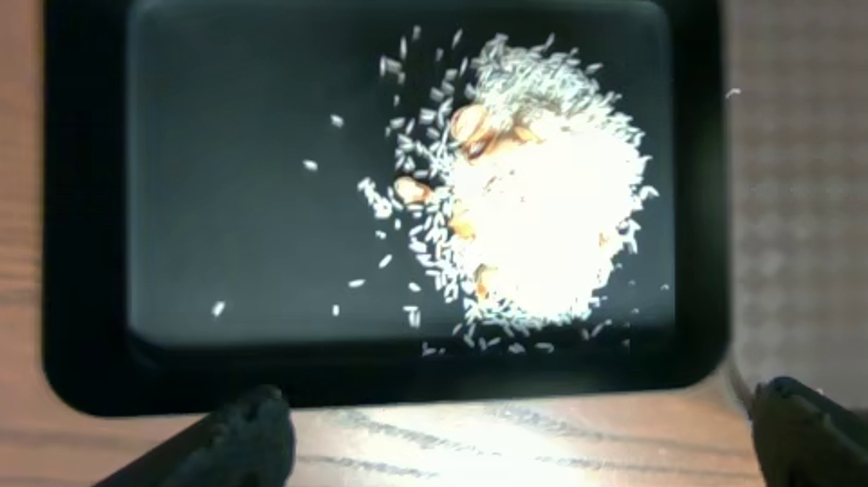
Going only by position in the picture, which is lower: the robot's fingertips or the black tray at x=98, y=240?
the robot's fingertips
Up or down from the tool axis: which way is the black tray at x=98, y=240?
down
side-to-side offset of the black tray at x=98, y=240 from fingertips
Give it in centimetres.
17.2 centimeters to the left
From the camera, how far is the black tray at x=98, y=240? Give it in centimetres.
24.0 centimeters
